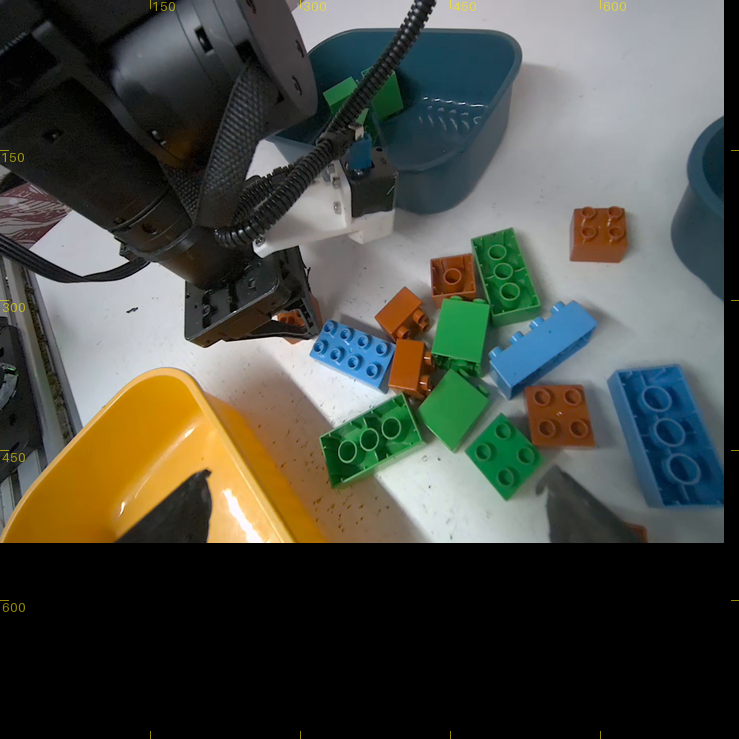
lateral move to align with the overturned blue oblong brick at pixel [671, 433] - right: 16 centimeters
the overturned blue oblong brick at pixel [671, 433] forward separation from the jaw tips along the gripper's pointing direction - 7 centimeters
